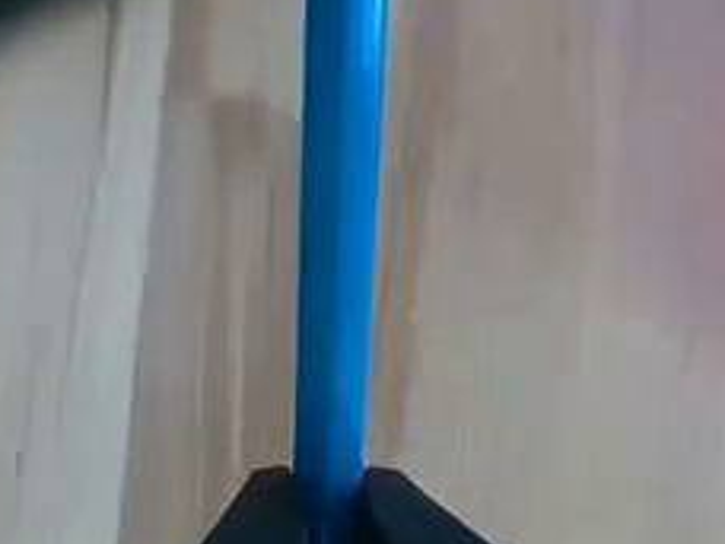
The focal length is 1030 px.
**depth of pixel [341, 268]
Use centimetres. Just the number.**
9.5

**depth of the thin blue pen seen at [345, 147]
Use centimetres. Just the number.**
9.3

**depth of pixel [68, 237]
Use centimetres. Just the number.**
19.7

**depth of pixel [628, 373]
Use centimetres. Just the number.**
21.4

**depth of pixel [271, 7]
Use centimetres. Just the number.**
21.2

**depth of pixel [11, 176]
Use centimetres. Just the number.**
19.7

